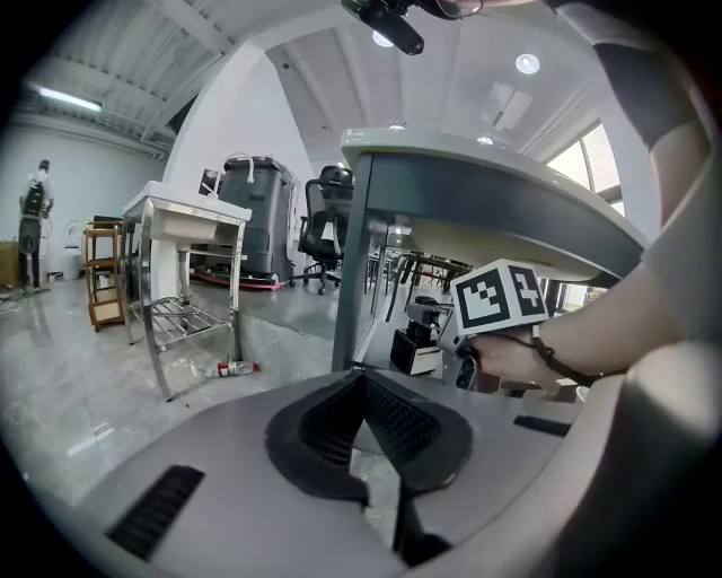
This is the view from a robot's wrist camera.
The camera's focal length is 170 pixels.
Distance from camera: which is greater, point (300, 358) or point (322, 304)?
Point (322, 304).

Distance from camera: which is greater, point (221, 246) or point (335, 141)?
Point (335, 141).

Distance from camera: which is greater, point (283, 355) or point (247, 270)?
Point (247, 270).

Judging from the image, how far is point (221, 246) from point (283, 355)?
99.8cm.

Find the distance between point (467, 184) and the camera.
16.4cm.

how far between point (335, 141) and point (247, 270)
670.7cm.

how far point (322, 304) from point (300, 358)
49.1cm.

